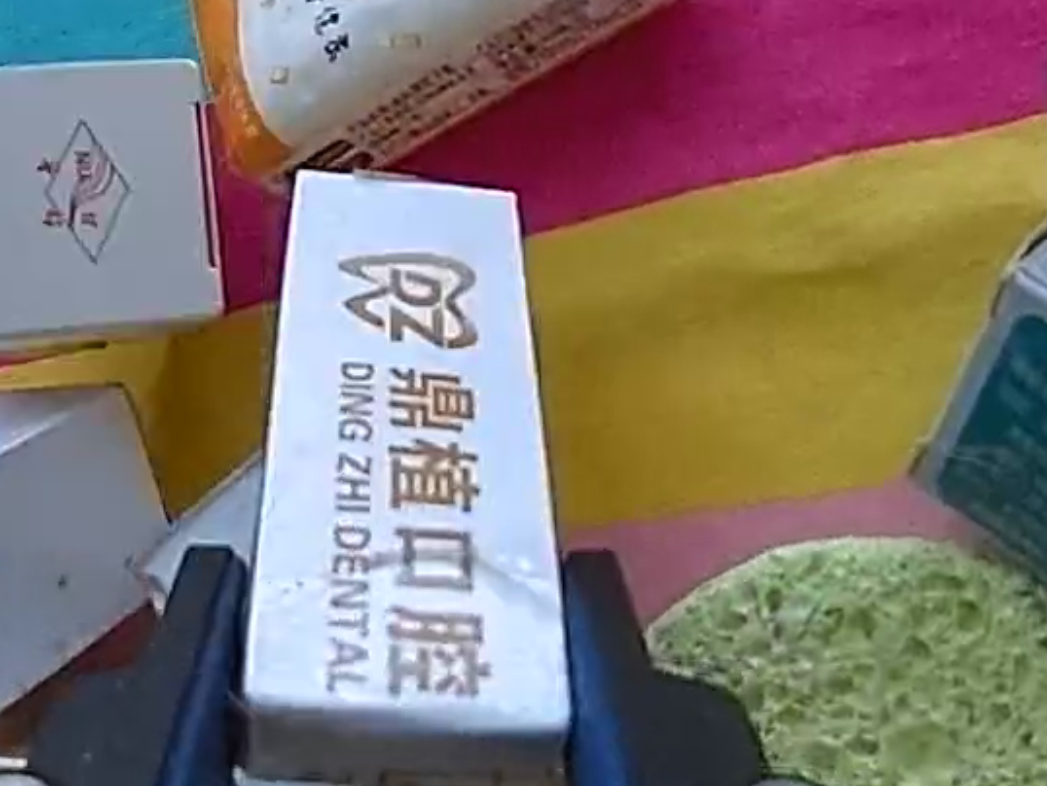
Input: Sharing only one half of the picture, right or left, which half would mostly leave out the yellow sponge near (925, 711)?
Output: left
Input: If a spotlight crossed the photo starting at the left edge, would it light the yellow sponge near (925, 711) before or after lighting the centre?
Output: after
